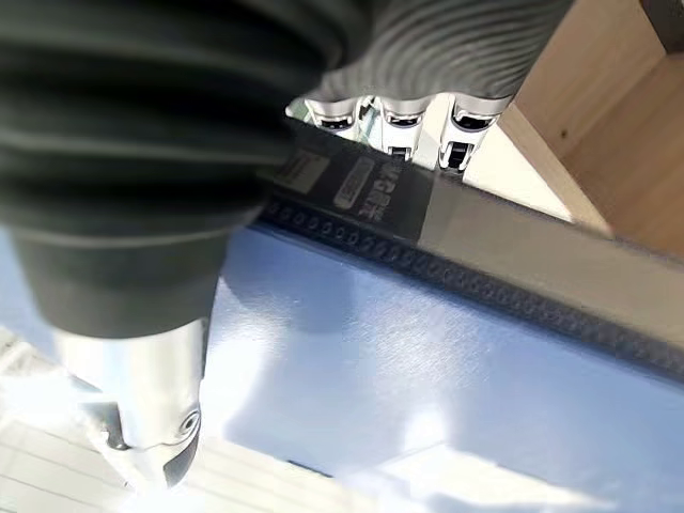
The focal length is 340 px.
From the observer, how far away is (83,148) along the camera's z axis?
0.155 ft

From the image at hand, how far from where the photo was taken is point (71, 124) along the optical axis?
0.046m

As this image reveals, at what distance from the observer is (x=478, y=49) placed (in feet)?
0.241

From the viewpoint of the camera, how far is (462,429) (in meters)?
0.117

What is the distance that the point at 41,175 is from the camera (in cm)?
4.9

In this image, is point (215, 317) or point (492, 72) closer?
point (492, 72)

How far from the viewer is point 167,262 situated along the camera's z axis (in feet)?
0.199

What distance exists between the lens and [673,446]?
97mm

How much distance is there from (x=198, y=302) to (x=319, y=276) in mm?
28

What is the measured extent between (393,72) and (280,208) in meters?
0.041

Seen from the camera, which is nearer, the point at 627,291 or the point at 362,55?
the point at 362,55

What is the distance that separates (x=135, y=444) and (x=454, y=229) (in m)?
0.097

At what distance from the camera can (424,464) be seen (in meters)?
0.145

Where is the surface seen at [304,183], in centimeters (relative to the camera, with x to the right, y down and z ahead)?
(-0.6, -2.3, 8.6)

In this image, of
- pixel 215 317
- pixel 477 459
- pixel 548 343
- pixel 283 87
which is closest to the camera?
pixel 283 87

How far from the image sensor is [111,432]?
7.8 cm

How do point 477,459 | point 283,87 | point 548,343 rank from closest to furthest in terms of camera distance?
point 283,87, point 548,343, point 477,459

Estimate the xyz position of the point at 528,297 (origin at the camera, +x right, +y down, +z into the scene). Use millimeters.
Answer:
(50, 6, 83)

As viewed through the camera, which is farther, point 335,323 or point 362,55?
point 335,323

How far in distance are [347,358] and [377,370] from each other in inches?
0.39

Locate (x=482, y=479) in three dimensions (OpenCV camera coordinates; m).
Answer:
(0.066, 0.087, 0.141)

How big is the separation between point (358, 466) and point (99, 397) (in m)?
0.195
